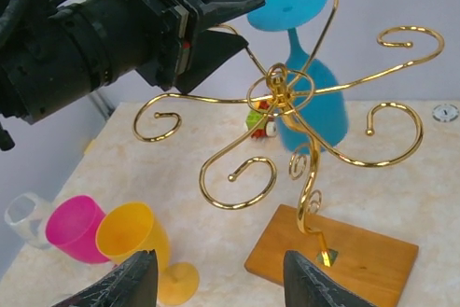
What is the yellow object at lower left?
Goblet

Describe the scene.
A shiny gold metal stand with curled arms and a flat wooden base stands on a light surface. Pink, yellow, clear and blue drinkware is around it, with a blue piece hanging upside down behind the stand. Black equipment shows at the upper left, and two dark gripper fingers show at the bottom.

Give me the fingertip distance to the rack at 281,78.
22.2 cm.

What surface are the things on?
They are on a light beige, marbled tabletop.

